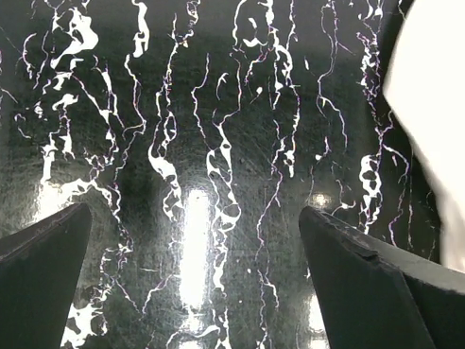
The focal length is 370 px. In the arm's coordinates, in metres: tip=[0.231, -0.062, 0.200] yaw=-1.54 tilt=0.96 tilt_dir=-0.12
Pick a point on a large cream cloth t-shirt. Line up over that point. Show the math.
Large cream cloth t-shirt: at (442, 83)
Spot straight below the gripper: (152, 206)
Offset right in the picture ~ 0.299 m
Offset up in the picture ~ 0.131 m
Picture right, in the arm's axes = (cos(yaw), sin(yaw)) = (cos(-1.54), sin(-1.54)) = (0.031, -1.000)
Picture up, in the arm's axes = (-sin(yaw), cos(yaw)) = (1.000, 0.031)
Move = offset right * picture right + offset up * picture up = 0.299 * (0.031, -1.000) + 0.131 * (1.000, 0.031) = (0.140, -0.295) m
New position = tip + move = (0.231, -0.062) + (0.140, -0.295) = (0.371, -0.357) m
Distance to move = sqrt(0.140**2 + (-0.295)**2) = 0.327 m
Lined up before moving (within 0.02 m)? 0.327 >= 0.02, so no
